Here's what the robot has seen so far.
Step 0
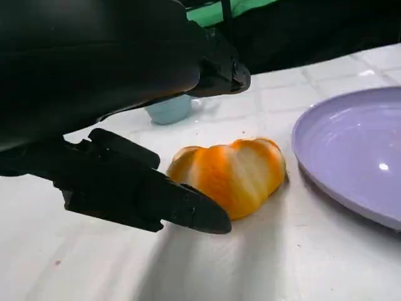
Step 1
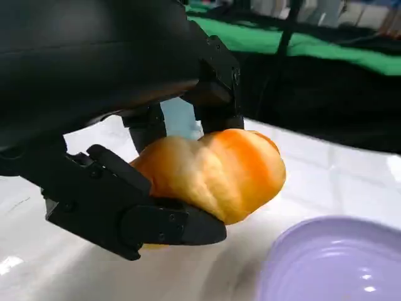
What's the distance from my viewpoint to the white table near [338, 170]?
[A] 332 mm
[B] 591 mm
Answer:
[A]
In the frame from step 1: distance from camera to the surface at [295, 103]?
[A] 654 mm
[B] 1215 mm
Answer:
[A]
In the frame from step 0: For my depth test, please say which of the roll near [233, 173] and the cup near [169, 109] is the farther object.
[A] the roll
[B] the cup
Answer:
[B]
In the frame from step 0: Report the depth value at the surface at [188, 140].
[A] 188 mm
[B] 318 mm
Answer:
[B]
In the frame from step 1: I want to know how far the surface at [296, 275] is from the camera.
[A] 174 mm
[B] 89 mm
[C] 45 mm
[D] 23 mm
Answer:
[A]
